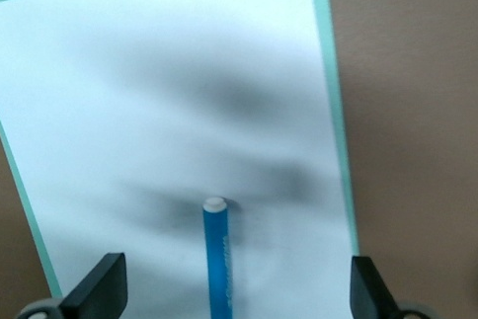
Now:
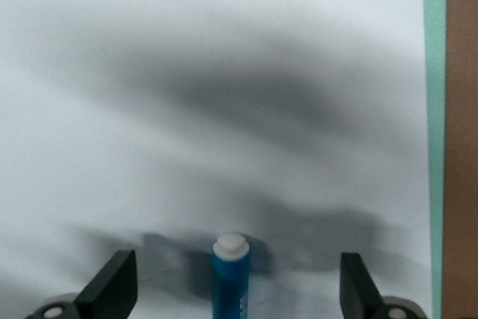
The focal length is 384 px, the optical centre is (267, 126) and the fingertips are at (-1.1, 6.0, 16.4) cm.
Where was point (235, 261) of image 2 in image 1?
[218, 212]
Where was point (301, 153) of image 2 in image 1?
[257, 128]
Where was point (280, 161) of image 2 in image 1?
[245, 134]
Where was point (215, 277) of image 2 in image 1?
[206, 223]
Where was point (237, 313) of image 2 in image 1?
[222, 246]
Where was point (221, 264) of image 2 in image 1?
[209, 214]
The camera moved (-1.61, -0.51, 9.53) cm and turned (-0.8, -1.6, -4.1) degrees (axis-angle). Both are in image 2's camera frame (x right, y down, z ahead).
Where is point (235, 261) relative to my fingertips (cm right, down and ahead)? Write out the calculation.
In image 1: (218, 212)
Lens distortion: small
With the camera's turn undone = (218, 212) rotated by (0.8, 1.6, 4.1) degrees = (223, 203)
Shift in y = 203 - 261 = -58 px
Pixels from centre = 203 - 126 = 77 px
Depth = (focal length × move down - pixels from centre × move ahead) / shift = (384 × (-0.51) - 77 × 9.53) / (-58) = (-195.84 - 733.81) / (-58) = -929.65 / (-58) = 16.0 cm
Right of the camera = (x - centre x) × depth / focal length = (235 - 267) × 16.0 / 384 = -1.3 cm
Down from the camera = (y - centre y) × depth / focal length = (261 - 126) × 16.0 / 384 = 5.6 cm
Offset = (right, down, depth) - fingertips = (-1.3, 5.6, 16.0) - (-1.1, 6.0, 16.4) = (-0.2, -0.4, -0.4) cm
Between the fingers? yes
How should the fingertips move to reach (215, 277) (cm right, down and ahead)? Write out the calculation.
In image 1: (206, 223)
Lens distortion: small
With the camera's turn undone = (206, 223) rotated by (0.8, 1.6, 4.1) degrees = (211, 213)
Shift in y = 213 - 277 = -64 px
Pixels from centre = 213 - 126 = 87 px
Depth = (focal length × move down - pixels from centre × move ahead) / shift = (384 × (-0.51) - 87 × 9.53) / (-64) = (-195.84 - 829.11) / (-64) = -1024.95 / (-64) = 16.0 cm
Right of the camera = (x - centre x) × depth / focal length = (215 - 267) × 16.0 / 384 = -2.2 cm
Down from the camera = (y - centre y) × depth / focal length = (277 - 126) × 16.0 / 384 = 6.3 cm
Offset = (right, down, depth) - fingertips = (-2.2, 6.3, 16.0) - (-1.1, 6.0, 16.4) = (-1.1, 0.3, -0.4) cm
Between the fingers? yes
